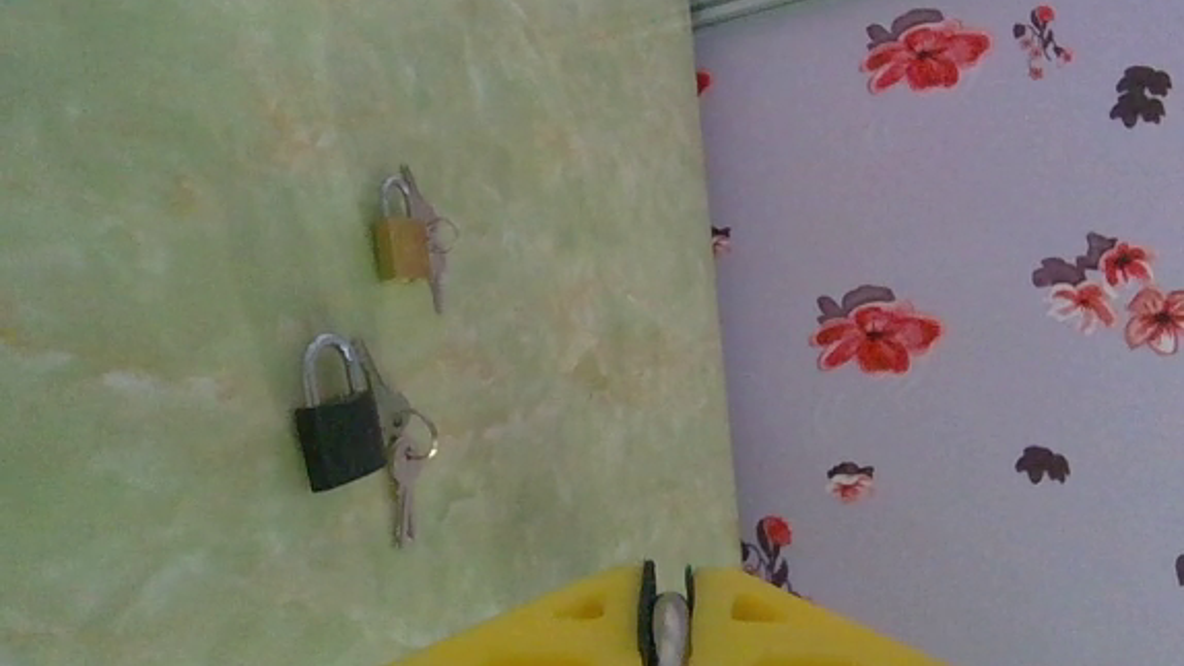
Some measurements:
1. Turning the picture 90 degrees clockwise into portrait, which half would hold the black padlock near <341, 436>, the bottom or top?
top
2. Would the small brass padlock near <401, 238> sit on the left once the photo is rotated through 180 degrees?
no
